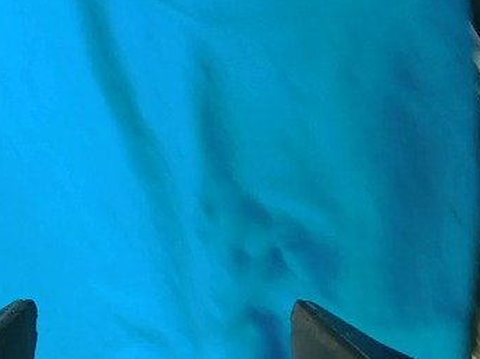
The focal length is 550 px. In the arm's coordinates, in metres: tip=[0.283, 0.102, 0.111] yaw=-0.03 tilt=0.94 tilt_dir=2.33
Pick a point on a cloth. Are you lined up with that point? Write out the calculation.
Cloth: at (160, 125)
Where the gripper would land if lowered vertically: (323, 249)
Error right in the picture ≈ -0.085 m
Error up in the picture ≈ 0.044 m
Picture right, in the arm's axes = (cos(yaw), sin(yaw)) = (cos(-0.03), sin(-0.03)) = (1.000, -0.030)
Picture up, in the arm's axes = (-sin(yaw), cos(yaw)) = (0.030, 1.000)
Move = error right * picture right + error up * picture up = -0.085 * (1.000, -0.030) + 0.044 * (0.030, 1.000) = (-0.084, 0.047) m
Target = tip + move = (0.283, 0.102) + (-0.084, 0.047) = (0.199, 0.149) m
Length of the move = sqrt((-0.084)^2 + 0.047^2) = 0.096 m
Lined up (within 0.02 m)? 0.096 >= 0.02, so no
